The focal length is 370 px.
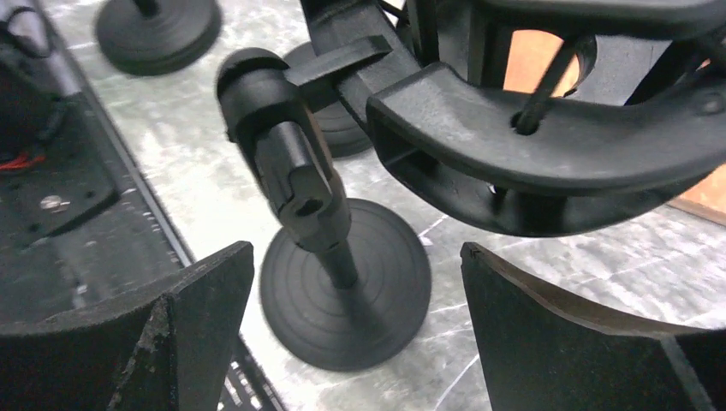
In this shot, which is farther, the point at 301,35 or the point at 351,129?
the point at 301,35

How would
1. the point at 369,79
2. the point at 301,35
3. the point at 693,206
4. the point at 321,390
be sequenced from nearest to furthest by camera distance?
the point at 369,79
the point at 321,390
the point at 693,206
the point at 301,35

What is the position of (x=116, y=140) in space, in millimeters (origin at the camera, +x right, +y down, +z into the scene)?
(-199, -50, 290)

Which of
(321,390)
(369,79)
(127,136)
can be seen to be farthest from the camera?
(127,136)

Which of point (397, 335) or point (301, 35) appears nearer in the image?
point (397, 335)

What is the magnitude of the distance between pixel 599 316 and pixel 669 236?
23.5 centimetres

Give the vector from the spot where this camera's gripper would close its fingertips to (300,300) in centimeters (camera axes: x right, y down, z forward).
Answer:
(-3.8, 4.2, 8.4)

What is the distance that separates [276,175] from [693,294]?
0.284m

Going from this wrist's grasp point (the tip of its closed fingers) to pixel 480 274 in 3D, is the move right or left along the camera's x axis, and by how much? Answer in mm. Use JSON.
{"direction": "right", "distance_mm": 42}

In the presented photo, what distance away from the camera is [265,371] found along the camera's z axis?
0.733ft

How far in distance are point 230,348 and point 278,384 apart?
110 millimetres

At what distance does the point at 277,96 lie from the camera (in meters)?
0.072

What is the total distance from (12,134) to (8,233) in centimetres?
7.0

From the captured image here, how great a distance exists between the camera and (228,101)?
75mm

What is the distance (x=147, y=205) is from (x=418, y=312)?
0.676 feet

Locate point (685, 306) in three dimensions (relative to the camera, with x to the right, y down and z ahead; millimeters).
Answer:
(199, 65, 231)

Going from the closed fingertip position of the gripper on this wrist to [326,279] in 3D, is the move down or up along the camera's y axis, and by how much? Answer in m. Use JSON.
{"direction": "down", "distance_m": 0.030}

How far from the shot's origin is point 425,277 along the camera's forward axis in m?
0.239

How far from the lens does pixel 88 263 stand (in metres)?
0.249

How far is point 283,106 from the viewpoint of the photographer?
2.85 inches

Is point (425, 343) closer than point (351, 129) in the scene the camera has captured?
Yes

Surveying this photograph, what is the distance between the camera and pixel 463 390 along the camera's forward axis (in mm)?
217

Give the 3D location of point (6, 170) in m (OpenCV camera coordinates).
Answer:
(-0.270, -0.025, 0.273)

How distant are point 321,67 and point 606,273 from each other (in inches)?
9.59

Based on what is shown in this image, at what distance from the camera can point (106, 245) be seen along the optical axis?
255 mm

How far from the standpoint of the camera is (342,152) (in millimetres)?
277

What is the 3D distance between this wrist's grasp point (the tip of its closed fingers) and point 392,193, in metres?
0.123
